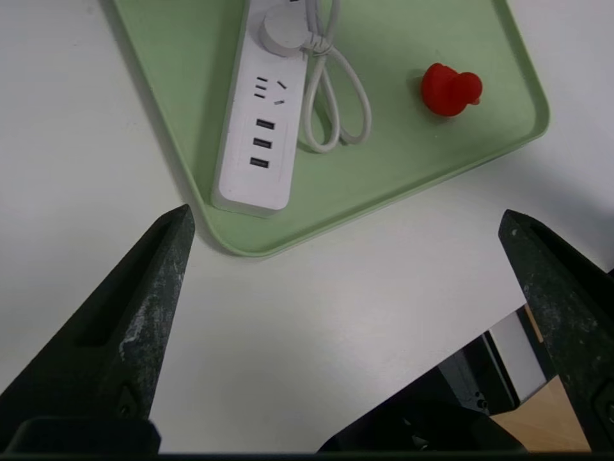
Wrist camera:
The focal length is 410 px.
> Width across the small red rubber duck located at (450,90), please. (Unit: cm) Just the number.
5.3
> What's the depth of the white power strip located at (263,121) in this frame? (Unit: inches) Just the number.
11.0
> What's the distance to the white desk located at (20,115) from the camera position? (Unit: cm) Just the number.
25.4
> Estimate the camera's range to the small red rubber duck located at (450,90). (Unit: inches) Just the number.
14.1
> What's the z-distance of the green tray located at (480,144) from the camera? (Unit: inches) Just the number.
15.6
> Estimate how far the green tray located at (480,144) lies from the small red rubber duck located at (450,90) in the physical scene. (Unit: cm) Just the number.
6.9
